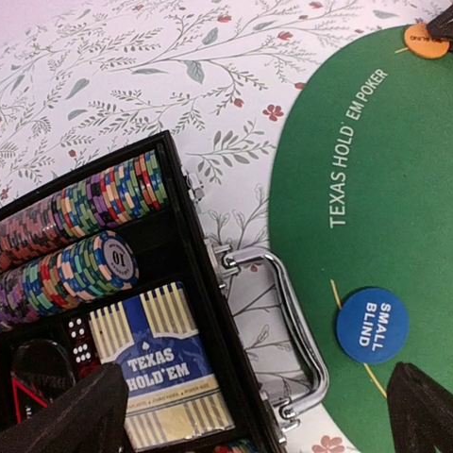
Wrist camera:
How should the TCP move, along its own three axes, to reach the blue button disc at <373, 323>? right 7.3 cm, down 5.1 cm, forward 8.0 cm
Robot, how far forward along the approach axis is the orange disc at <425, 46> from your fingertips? 26.0 cm
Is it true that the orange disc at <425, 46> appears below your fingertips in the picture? no
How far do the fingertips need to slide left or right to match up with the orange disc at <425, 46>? right 17.4 cm
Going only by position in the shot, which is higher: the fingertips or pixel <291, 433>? the fingertips
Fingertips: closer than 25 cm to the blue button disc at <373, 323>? yes
